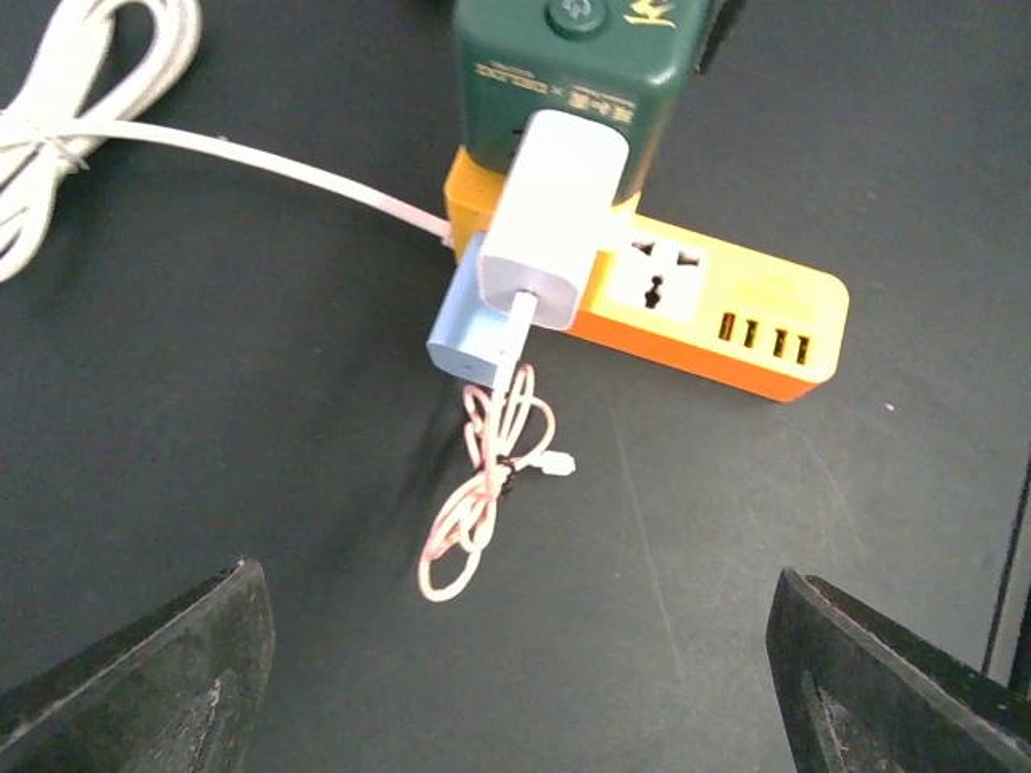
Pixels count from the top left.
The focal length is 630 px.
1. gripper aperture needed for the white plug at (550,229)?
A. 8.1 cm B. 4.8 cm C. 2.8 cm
C
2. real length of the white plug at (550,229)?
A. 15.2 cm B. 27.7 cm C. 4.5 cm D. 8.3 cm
C
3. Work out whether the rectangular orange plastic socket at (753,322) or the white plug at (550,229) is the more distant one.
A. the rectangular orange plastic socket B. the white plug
A
